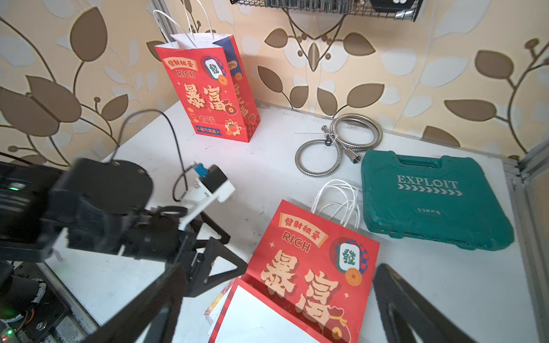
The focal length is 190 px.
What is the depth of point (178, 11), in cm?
67.4
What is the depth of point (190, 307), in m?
0.366
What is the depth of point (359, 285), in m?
0.329
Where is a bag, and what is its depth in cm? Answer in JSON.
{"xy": [201, 60], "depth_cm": 47.0}
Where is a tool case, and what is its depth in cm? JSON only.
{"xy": [429, 198], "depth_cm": 38.8}
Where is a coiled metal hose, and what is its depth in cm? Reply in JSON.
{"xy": [344, 145], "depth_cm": 54.9}
